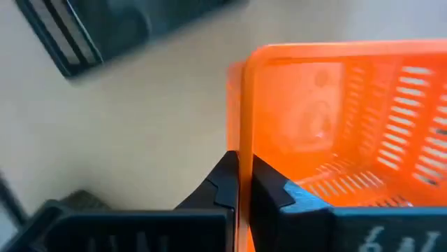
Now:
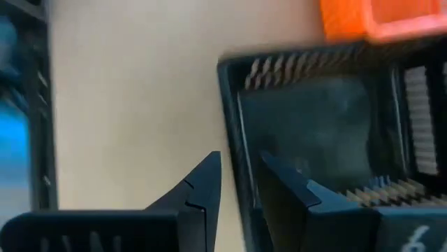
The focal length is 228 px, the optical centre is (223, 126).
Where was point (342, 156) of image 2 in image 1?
[161, 9]
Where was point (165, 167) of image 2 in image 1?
[20, 55]
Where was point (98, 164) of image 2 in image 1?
out of view
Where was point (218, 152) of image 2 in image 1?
on the gripper
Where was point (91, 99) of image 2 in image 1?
out of view
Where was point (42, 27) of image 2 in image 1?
out of view
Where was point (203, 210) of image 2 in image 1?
on the gripper
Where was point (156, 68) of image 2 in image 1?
out of view
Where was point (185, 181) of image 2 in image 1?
on the gripper
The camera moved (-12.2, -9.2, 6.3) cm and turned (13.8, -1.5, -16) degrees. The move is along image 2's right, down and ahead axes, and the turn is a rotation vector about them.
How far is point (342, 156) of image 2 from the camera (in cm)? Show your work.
Match in image 1: (161, 9)
Lens distortion: small
Corrected for the turn = (161, 9) rotated by (-13.8, 1.5, 16) degrees = (197, 61)
Disparity in x = 197 - 342 = -145 px
Pixels from centre = 197 - 223 = -26 px
Depth = (focal length * move right - pixels from centre * move ahead) / disparity = (228 * (-12.2) - (-26) * 6.3) / (-145) = (-2781.6 - (-163.8)) / (-145) = -2617.8 / (-145) = 18.1 cm
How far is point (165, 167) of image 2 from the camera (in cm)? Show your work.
Match in image 1: (20, 55)
Lens distortion: small
Corrected for the turn = (20, 55) rotated by (-13.8, 1.5, 16) degrees = (61, 65)
Disparity in x = 61 - 165 = -104 px
Pixels from centre = 61 - 223 = -162 px
Depth = (focal length * move right - pixels from centre * move ahead) / disparity = (228 * (-12.2) - (-162) * 6.3) / (-104) = (-2781.6 - (-1020.6)) / (-104) = -1761 / (-104) = 16.9 cm
